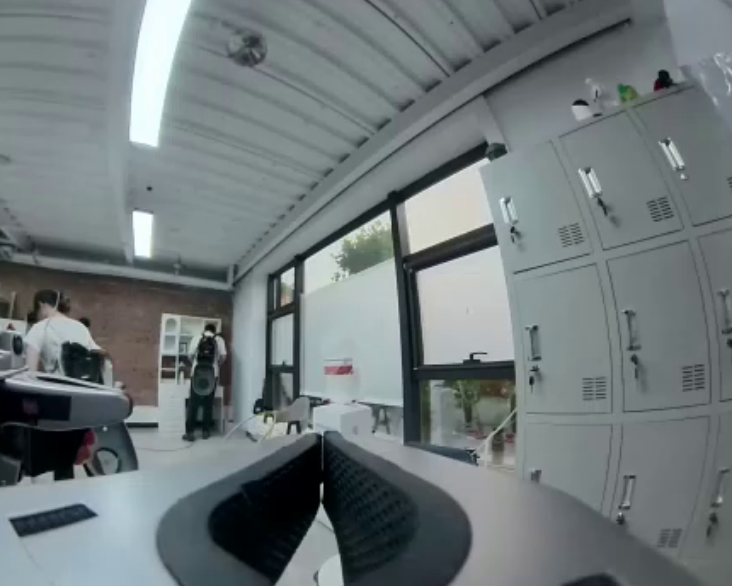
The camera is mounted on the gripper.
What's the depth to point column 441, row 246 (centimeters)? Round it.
194 centimeters.
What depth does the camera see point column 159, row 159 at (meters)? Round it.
1.78 meters.
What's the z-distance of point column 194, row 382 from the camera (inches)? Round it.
119 inches.
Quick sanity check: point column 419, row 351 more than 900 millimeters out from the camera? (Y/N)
Y.
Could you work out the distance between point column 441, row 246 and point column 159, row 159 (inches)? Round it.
103 inches.
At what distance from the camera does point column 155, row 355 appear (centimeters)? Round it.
324 centimeters.
